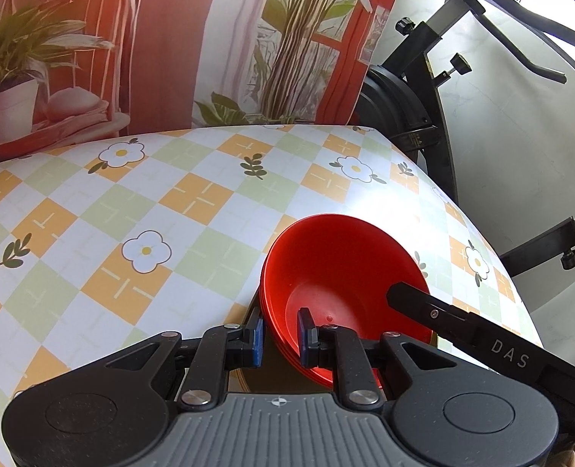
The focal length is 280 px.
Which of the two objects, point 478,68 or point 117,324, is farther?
point 478,68

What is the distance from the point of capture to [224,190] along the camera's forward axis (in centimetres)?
28.8

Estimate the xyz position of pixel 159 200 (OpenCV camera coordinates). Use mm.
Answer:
(-123, -33, 254)

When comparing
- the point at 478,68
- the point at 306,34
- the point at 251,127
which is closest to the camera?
the point at 251,127

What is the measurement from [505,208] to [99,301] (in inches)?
41.66

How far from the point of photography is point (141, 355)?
7.6cm

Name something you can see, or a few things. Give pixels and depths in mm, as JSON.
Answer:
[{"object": "table", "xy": [141, 202], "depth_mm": 246}]

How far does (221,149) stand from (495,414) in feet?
1.147

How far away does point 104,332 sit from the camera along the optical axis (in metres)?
0.165

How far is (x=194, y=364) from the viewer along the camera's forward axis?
7.0 centimetres

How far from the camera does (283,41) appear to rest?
1.401 feet

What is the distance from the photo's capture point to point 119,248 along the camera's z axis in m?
0.210

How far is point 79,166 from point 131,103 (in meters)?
0.185

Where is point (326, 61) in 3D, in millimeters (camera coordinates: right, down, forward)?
(81, -352, 503)

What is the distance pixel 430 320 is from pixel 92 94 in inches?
19.27

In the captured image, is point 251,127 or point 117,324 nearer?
point 117,324

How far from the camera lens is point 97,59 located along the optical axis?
0.277 m

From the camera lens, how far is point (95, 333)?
162mm
